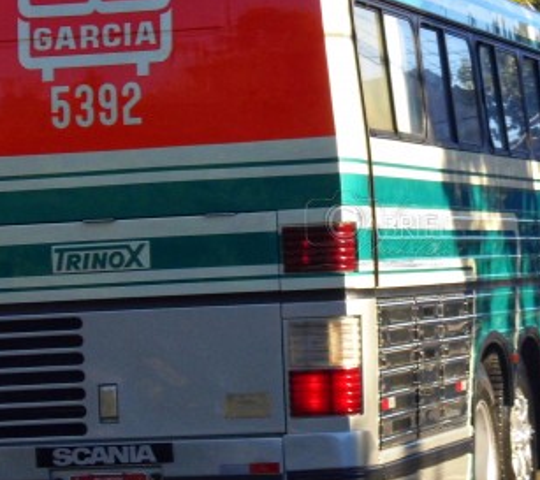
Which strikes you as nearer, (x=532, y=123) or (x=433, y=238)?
(x=433, y=238)

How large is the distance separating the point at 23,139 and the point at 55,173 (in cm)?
24

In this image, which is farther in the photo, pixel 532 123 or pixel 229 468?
pixel 532 123

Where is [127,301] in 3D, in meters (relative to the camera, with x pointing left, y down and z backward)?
(0.70, 0.30, -9.94)

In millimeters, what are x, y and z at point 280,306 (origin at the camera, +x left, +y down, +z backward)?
(-51, 324, -9691)

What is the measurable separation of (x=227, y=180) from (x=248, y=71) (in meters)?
0.55

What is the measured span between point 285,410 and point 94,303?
3.69 ft

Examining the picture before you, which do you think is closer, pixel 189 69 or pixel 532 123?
pixel 189 69

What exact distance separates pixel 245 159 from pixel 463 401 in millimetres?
2360

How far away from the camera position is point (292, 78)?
383 inches

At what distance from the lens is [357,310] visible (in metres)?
9.66

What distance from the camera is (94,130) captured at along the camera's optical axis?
1001cm

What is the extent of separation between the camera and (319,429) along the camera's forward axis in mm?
9606

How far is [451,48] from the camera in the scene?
11706 mm

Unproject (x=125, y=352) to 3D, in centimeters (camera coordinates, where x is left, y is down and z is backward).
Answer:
(71, 56, -993)

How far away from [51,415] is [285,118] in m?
1.90

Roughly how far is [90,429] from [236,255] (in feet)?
3.75

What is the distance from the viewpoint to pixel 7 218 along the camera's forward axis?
10.1 m

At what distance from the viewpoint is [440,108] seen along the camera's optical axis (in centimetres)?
1137

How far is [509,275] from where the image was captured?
1249 cm

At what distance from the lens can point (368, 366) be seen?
9.70 meters
